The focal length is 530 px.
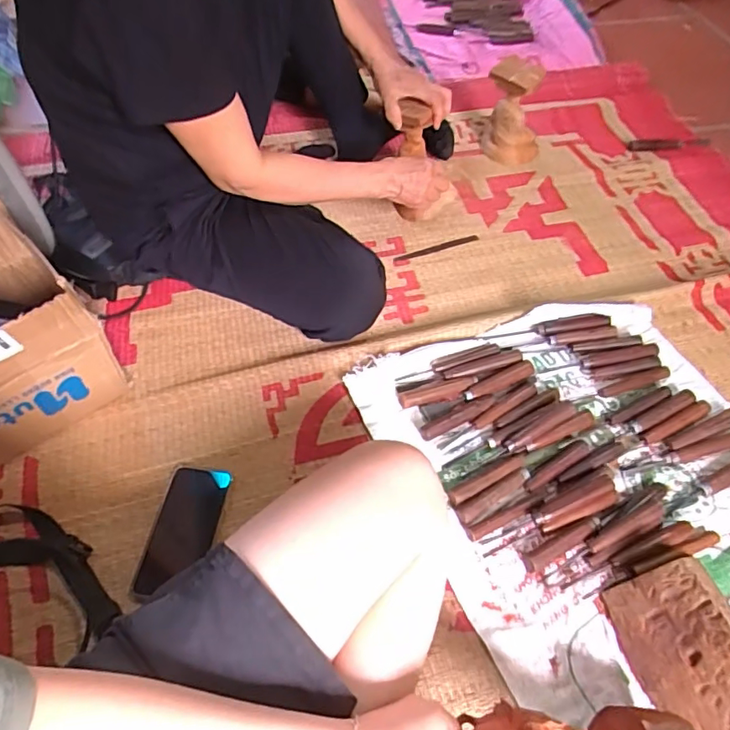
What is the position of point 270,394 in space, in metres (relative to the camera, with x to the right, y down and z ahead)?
(-0.135, 0.043, 0.759)

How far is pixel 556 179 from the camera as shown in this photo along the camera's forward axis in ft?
3.512

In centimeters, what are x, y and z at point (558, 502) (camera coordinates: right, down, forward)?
(23.3, 16.5, 63.8)

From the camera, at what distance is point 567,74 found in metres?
1.248

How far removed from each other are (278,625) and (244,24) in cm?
79.7

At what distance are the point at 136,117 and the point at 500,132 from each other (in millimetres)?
702

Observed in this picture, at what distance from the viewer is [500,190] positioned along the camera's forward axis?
103.7cm

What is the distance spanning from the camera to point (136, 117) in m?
0.610

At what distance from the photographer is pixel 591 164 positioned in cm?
109.7

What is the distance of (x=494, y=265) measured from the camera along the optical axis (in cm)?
91.6

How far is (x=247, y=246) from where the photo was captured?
0.739 m

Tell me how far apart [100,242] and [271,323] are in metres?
0.306

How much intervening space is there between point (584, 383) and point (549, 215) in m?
0.386

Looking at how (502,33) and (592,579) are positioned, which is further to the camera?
(502,33)

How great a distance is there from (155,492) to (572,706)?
528 mm

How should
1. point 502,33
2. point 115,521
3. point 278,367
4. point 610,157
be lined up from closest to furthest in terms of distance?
1. point 115,521
2. point 278,367
3. point 610,157
4. point 502,33

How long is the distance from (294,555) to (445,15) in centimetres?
155.8

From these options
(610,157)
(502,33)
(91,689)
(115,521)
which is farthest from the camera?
(502,33)

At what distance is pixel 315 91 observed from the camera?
1.069m

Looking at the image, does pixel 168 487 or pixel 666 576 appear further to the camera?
pixel 168 487

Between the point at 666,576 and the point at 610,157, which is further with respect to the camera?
the point at 610,157

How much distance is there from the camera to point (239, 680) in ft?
1.290

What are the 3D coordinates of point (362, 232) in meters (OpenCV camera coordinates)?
(-0.005, -0.237, 0.952)
